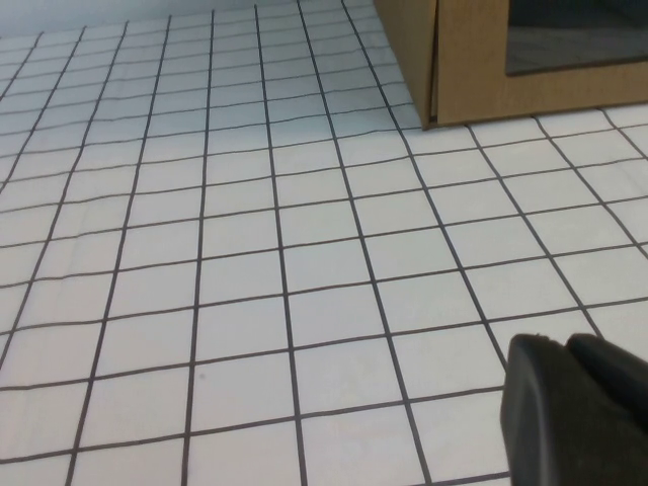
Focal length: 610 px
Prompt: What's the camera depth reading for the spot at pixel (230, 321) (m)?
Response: 0.282 metres.

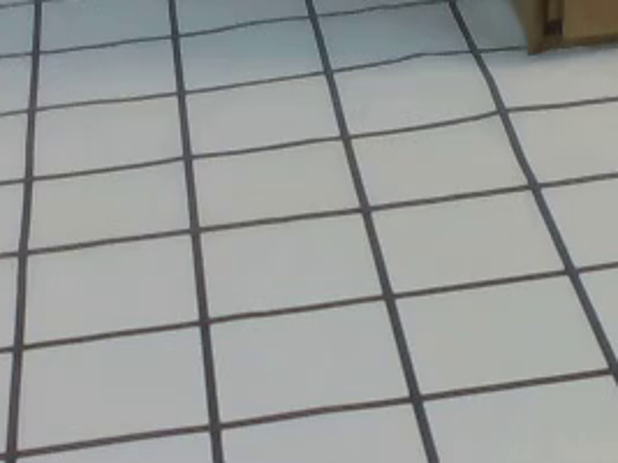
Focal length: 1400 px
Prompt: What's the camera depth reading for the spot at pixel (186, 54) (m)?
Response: 0.426 metres.

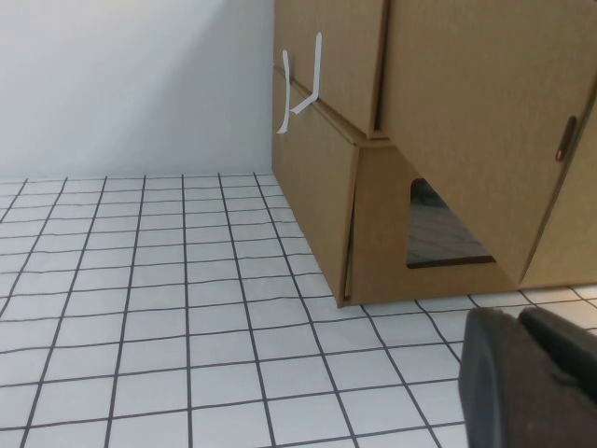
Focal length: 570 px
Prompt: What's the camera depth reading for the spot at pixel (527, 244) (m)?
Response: 0.243 metres.

